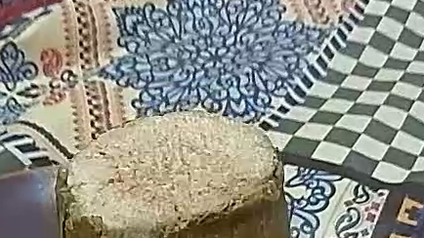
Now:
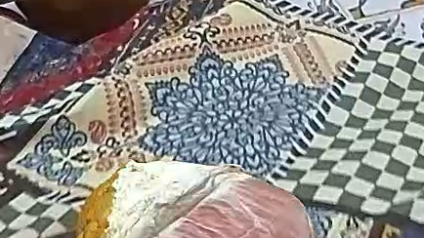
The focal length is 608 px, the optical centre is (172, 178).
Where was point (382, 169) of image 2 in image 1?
[398, 128]
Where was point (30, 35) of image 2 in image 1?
out of view
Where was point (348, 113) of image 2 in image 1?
[355, 61]
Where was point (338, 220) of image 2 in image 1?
[343, 188]
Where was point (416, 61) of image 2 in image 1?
out of view
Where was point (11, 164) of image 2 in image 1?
out of view
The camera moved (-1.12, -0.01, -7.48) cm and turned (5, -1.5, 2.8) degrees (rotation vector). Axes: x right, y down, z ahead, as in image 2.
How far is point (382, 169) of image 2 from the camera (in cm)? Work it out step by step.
Match in image 1: (398, 128)
Lens distortion: too large to triangulate
Estimated depth ≈ 35.3 cm
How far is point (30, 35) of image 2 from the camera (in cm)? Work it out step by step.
Match in image 1: out of view, so can't triangulate
Estimated depth ≈ 95.5 cm
